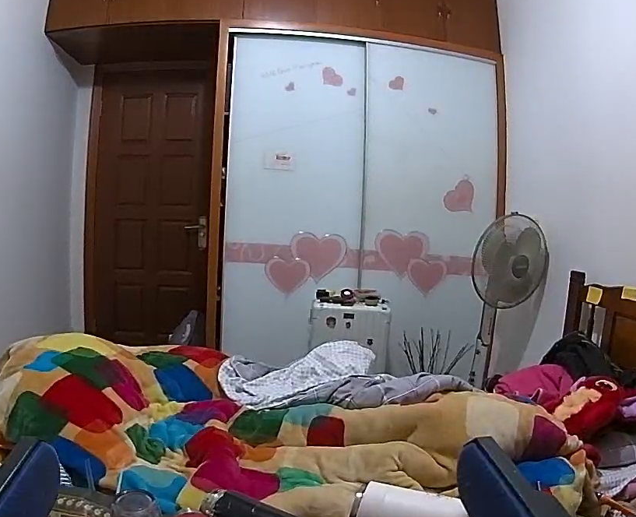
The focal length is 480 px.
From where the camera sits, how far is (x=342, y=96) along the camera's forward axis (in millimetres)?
2383

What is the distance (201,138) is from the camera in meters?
2.880

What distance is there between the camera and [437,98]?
2436 millimetres

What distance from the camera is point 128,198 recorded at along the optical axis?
284.6 cm

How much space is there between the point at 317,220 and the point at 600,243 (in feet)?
4.431

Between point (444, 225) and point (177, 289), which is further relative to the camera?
point (177, 289)

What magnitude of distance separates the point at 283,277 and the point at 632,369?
166.3 centimetres

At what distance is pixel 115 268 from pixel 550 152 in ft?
8.460

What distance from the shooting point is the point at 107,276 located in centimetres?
285.1

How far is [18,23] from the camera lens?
1807 millimetres

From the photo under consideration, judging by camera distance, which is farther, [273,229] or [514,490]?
[273,229]

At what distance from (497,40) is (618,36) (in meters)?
1.103

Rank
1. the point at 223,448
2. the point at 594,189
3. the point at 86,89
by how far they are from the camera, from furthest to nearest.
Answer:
1. the point at 86,89
2. the point at 594,189
3. the point at 223,448

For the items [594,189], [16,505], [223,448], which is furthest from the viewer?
[594,189]

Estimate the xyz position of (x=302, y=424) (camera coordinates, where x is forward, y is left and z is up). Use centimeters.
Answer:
(100.5, 3.0, -36.2)

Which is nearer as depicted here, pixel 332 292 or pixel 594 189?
pixel 594 189

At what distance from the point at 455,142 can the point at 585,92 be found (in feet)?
2.794

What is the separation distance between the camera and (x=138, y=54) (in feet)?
8.653

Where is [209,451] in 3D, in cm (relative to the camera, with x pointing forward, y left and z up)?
(84.9, 20.5, -36.8)

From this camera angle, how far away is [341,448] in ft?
3.005

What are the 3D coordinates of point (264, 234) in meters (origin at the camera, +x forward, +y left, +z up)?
(2.377, 0.265, 0.119)

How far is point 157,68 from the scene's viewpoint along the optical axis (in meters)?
2.830

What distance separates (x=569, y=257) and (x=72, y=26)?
2707mm
